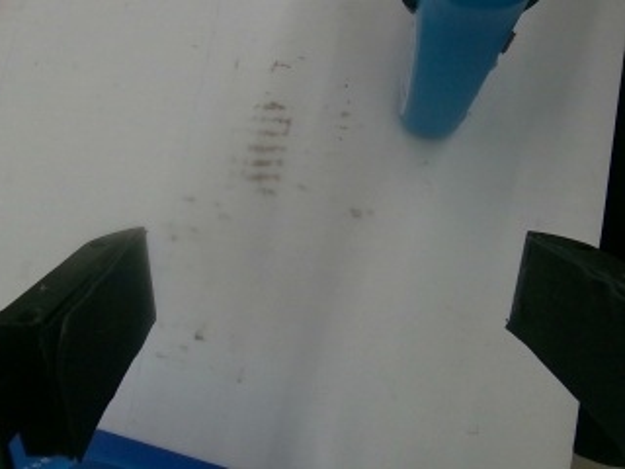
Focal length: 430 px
For this image, is the spot at <264, 358> less than 20cm away from the camera?
=> No.
does the spot at <250, 129> exceed 22cm in distance from the camera
=> Yes.
does the spot at <569, 126> exceed 40cm in distance from the camera
=> No.
Compute the depth of the spot at <342, 241> in camera coordinates. Reply in plain English.
=> 30.7cm, roughly.
